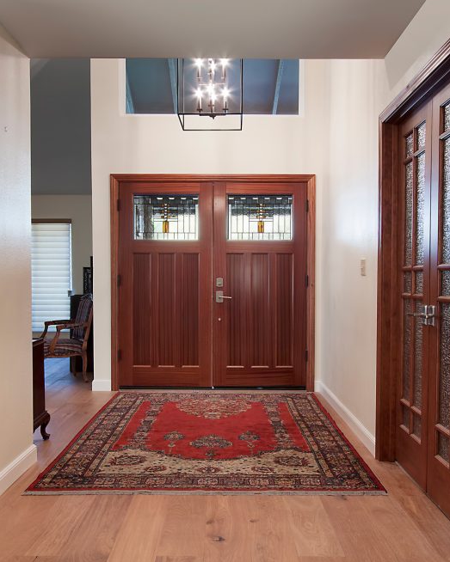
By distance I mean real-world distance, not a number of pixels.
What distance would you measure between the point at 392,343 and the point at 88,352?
12.6 feet

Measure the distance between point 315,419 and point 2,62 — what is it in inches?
125

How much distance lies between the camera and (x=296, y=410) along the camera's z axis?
4.27 m

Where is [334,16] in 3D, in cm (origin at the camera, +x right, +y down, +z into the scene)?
(54, -131, 256)

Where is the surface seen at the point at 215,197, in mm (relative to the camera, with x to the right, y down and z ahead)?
(-94, -831, 5109)

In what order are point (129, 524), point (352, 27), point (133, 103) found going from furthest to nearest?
1. point (133, 103)
2. point (352, 27)
3. point (129, 524)

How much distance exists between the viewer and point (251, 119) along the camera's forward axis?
5083 mm

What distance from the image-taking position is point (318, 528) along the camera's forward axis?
2225 millimetres

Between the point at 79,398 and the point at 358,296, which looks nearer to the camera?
the point at 358,296

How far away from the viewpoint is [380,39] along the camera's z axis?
2.82 meters

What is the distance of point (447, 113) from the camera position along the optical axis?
2.38 metres

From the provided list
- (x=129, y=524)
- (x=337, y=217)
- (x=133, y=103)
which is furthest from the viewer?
(x=133, y=103)

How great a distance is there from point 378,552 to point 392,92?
2352mm

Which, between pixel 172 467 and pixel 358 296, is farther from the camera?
pixel 358 296

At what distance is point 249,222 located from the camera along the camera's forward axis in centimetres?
515

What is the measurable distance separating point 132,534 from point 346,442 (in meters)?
1.70

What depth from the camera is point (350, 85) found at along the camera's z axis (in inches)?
154

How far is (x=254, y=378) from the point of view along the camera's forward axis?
5114mm

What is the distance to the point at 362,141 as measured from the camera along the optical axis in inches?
141

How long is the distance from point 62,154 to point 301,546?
781 centimetres

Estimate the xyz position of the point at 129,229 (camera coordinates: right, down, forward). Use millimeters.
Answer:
(-942, -512, 5064)

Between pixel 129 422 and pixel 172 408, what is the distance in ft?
1.67
